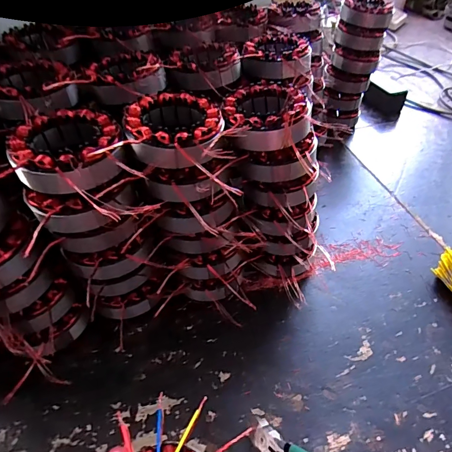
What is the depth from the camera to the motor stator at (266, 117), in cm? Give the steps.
Edge pixels: (221, 110), (311, 110)
True size parallel to the image plane ≈ 8.9 cm
Size in the image = 311 − 221 = 90 px
Focal length ≈ 360 px
Distance from the camera = focal length × true size ÷ size in the image = 360 × 8.9 ÷ 90 = 35.6 cm
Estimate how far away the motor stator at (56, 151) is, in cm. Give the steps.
Edge pixels: (6, 139), (120, 139)
True size parallel to the image plane ≈ 9.8 cm
Size in the image = 120 − 6 = 114 px
Distance from the camera = focal length × true size ÷ size in the image = 360 × 9.8 ÷ 114 = 30.9 cm
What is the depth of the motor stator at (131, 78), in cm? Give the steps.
Edge pixels: (91, 87), (163, 67)
True size parallel to the image plane ≈ 8.6 cm
Size in the image = √((163 − 91)² + (87 − 67)²) = 75 px
Distance from the camera = focal length × true size ÷ size in the image = 360 × 8.6 ÷ 75 = 41.3 cm
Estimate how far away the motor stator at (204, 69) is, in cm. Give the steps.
Edge pixels: (169, 73), (241, 62)
True size parallel to the image plane ≈ 9.0 cm
Size in the image = √((241 − 169)² + (73 − 62)²) = 73 px
Distance from the camera = focal length × true size ÷ size in the image = 360 × 9.0 ÷ 73 = 44.4 cm
